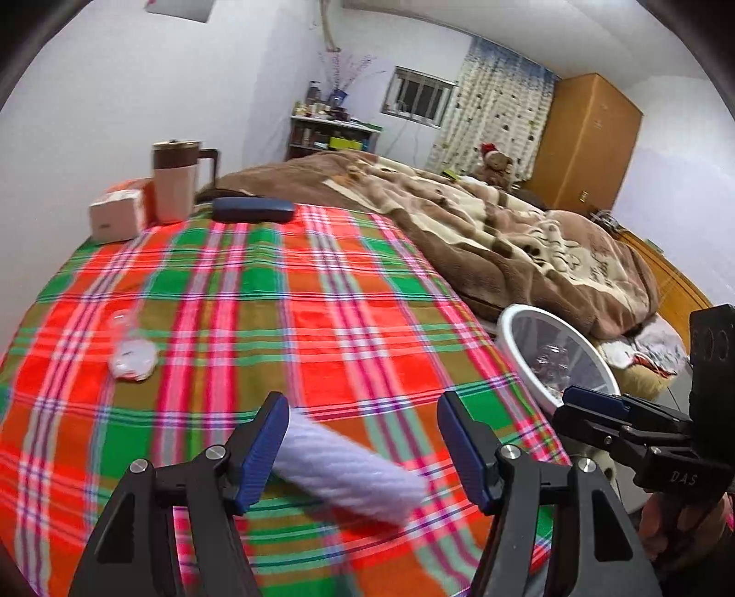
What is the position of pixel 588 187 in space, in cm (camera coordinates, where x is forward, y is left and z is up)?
(144.6, -168.5, 101.6)

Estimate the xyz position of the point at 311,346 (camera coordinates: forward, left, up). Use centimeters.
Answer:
(24.8, 4.7, -2.1)

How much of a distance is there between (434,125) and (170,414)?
112.27 inches

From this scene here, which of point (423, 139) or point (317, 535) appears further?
point (423, 139)

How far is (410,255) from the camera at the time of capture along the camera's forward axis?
0.441 meters

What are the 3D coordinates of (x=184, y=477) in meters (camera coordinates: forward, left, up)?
(0.061, 0.053, -0.045)

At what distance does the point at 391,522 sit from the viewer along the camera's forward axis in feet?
0.442

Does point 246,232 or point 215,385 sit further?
point 246,232

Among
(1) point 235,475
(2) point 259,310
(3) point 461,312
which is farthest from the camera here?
(3) point 461,312

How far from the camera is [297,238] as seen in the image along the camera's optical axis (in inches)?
15.77

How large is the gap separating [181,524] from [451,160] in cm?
281.6

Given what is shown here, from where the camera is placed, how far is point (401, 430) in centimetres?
20.3

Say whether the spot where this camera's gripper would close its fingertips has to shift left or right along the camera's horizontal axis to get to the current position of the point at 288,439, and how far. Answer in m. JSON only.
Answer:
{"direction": "left", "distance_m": 0.042}

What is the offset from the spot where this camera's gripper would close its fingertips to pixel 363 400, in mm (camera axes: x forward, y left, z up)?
(86, 0, -26)

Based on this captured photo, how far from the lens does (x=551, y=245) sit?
86.1 cm

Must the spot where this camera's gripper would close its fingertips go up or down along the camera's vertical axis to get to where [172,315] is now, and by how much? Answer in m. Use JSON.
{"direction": "up", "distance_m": 0.042}

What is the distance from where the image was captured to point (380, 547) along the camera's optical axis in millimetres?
130

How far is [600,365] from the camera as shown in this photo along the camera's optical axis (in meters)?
0.351

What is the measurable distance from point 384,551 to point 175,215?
0.501 m

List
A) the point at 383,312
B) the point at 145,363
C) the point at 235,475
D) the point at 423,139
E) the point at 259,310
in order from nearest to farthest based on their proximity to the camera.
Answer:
the point at 235,475, the point at 145,363, the point at 259,310, the point at 383,312, the point at 423,139

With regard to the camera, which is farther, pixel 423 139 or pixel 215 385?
pixel 423 139

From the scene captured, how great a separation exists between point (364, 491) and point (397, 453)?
57mm

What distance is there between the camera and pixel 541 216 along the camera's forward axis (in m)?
1.010

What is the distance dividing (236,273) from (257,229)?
13.0 cm

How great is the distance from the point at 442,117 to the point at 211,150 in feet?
8.451

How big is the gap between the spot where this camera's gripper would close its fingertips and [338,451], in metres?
0.042

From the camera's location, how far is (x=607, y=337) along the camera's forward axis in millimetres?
683
